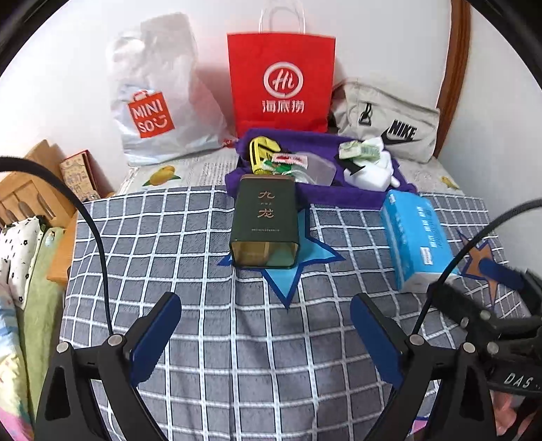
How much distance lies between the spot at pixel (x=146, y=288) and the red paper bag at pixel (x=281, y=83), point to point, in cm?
46.4

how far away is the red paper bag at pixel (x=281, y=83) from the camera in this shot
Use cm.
40.2

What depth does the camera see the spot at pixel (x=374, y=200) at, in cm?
34.0

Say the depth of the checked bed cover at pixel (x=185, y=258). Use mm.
283

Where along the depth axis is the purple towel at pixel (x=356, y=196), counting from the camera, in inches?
13.3

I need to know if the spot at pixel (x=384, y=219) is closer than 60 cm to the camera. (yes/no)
Yes.

